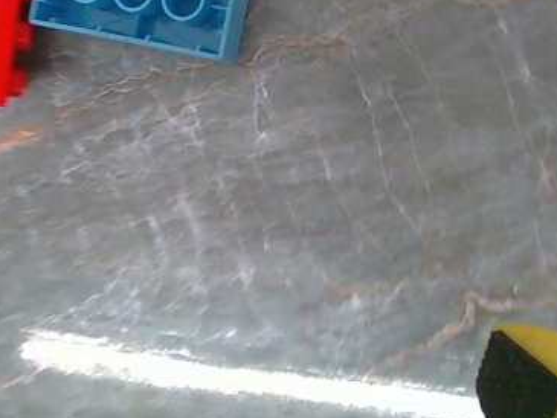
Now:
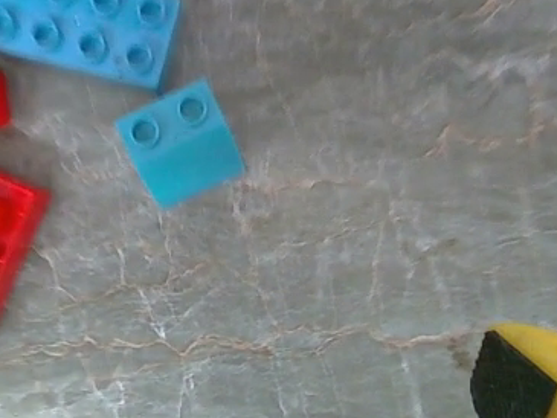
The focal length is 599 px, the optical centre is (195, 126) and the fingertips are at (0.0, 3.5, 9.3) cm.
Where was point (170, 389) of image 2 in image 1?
[243, 102]
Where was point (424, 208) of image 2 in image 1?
out of view
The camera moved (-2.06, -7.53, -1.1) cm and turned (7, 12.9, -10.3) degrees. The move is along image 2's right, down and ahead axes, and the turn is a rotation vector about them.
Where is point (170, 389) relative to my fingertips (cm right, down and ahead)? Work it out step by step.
Same point in image 1: (243, 102)
Lens distortion: small
Without the rotation = (243, 102) rotated by (-7, -12.9, 10.3) degrees = (105, 172)
Disparity in y = 172 − 389 = -217 px
Pixels from centre = 172 − 126 = 46 px
Depth = (focal length × move down − pixels from centre × move ahead) ÷ disparity = (599 × (-7.53) − 46 × (-1.1)) ÷ (-217) = (-4510.47 − (-50.6)) ÷ (-217) = -4459.87 ÷ (-217) = 20.6 cm
Right of the camera = (x − centre x) × depth ÷ focal length = (170 − 195) × 20.6 ÷ 599 = -0.9 cm
Down from the camera = (y − centre y) × depth ÷ focal length = (389 − 126) × 20.6 ÷ 599 = 9.0 cm
From the fingertips = (right, down, depth) − fingertips = (-0.9, 9.0, 20.6) − (0.0, 3.5, 9.3) = (-0.9, 5.5, 11.3) cm
Is that point where the fingertips would close? no
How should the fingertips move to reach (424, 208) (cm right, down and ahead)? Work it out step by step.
Same point in image 1: out of view, so can't triangulate
Depth by eye ≈ 20.6 cm
Right of the camera = (x − centre x) × depth ÷ focal length = (424 − 195) × 20.6 ÷ 599 = 7.9 cm
Down from the camera = (y − centre y) × depth ÷ focal length = (208 − 126) × 20.6 ÷ 599 = 2.8 cm
From the fingertips = (right, down, depth) − fingertips = (7.9, 2.8, 20.6) − (0.0, 3.5, 9.3) = (7.9, -0.7, 11.3) cm
Is that point where the fingertips would close? no
